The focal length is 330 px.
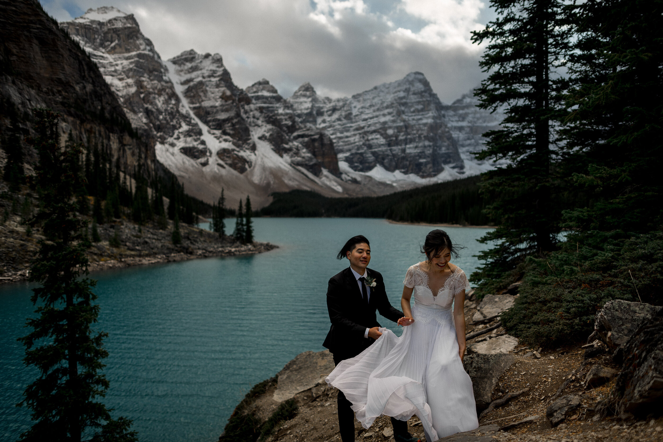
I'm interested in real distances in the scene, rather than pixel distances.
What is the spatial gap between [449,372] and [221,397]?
1057 cm

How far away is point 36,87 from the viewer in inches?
2749

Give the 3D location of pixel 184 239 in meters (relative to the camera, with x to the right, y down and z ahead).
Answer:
(-23.86, 3.05, 54.22)

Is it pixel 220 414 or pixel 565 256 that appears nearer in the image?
pixel 565 256

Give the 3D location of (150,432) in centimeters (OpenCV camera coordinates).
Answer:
(-539, 630, 995)

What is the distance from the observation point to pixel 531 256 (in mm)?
9750

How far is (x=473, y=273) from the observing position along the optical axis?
1295cm

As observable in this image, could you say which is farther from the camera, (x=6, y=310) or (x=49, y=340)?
(x=6, y=310)

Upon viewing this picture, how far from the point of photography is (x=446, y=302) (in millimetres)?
4043

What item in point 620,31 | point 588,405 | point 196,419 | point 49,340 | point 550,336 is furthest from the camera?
point 49,340

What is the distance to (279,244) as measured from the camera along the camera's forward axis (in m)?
62.8

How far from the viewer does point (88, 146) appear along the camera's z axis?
6831cm

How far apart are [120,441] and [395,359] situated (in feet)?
28.0

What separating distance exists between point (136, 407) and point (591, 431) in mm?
12948

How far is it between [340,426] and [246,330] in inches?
626

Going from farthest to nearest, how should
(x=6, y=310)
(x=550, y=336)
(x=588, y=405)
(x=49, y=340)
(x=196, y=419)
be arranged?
(x=6, y=310)
(x=49, y=340)
(x=196, y=419)
(x=550, y=336)
(x=588, y=405)

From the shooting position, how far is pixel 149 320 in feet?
67.3

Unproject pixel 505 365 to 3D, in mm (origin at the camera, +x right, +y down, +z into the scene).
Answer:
(2566, 2134, 4941)

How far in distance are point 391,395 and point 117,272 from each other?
131ft

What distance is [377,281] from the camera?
14.6 feet

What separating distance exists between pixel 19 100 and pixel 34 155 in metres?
16.0

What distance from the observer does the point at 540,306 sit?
20.2 feet

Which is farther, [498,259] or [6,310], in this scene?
[6,310]
